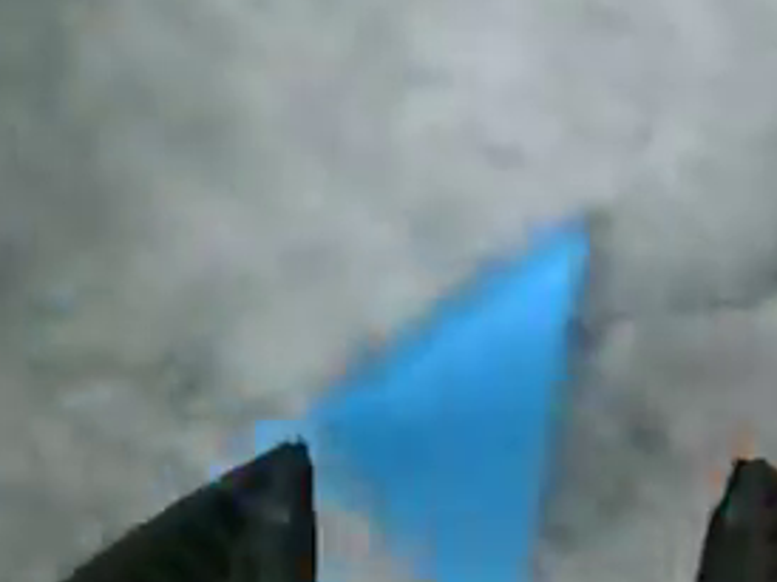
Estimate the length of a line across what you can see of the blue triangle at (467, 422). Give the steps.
Physical size ≈ 3.7 cm
Edge pixels: (381, 527), (585, 280)
Size in the image = √((585 - 381)² + (527 - 280)²) = 320 px
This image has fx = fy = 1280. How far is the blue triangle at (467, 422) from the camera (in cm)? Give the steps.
Distance from the camera = focal length × physical size / size in the image = 1280 × 3.7 / 320 = 14.8 cm
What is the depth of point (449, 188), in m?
0.14
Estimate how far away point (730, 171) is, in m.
0.14
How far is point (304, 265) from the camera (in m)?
0.14
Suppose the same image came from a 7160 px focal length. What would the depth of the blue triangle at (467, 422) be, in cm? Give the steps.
Distance from the camera = focal length × physical size / size in the image = 7160 × 3.7 / 320 = 82.8 cm
